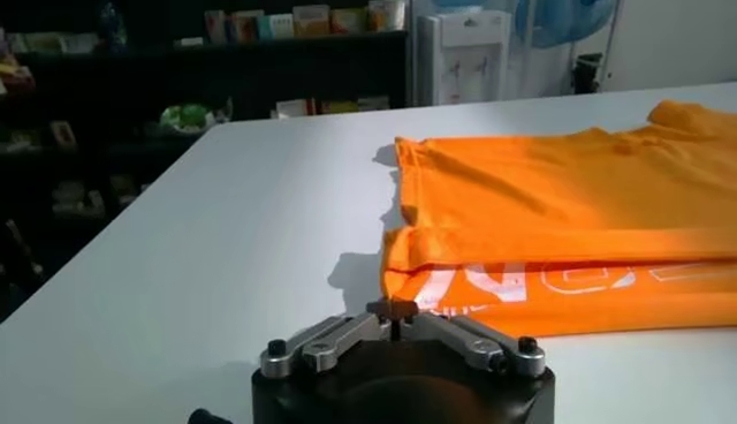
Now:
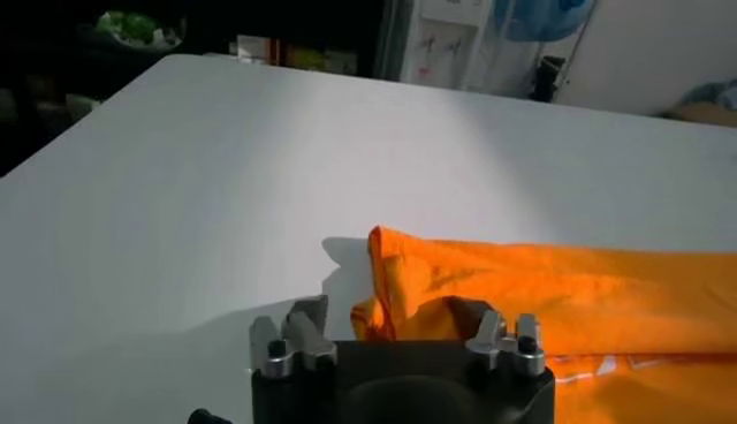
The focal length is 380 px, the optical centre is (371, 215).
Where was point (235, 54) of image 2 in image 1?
[275, 118]
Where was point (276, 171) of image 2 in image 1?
[315, 206]
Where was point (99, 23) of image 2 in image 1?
[161, 119]
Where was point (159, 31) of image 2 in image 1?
[210, 114]
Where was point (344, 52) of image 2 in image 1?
[375, 97]
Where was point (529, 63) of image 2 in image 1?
[563, 67]
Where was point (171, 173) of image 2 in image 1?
[218, 225]
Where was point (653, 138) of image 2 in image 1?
[720, 104]
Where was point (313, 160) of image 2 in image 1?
[349, 191]
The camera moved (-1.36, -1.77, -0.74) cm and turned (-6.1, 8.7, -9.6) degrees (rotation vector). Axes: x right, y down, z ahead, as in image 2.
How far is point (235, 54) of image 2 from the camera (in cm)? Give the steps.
Match in image 1: (275, 118)
Lens distortion: small
Corrected for the turn = (275, 118) rotated by (6.1, -8.7, 9.6) degrees = (229, 46)
Shift in y = 46 - 54 = -8 px, too small to triangulate
Depth by eye ≈ 164.0 cm
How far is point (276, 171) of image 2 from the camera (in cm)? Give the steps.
Match in image 1: (315, 206)
Lens distortion: small
Corrected for the turn = (315, 206) rotated by (6.1, -8.7, 9.6) degrees = (259, 150)
Shift in y = 150 - 171 = -21 px
Pixels from centre = 150 - 215 = -65 px
Depth = (focal length * move down - pixels from centre * move ahead) / shift = (380 * (-1.77) - (-65) * (-0.74)) / (-21) = (-672.6 - 48.1) / (-21) = -720.7 / (-21) = 34.3 cm
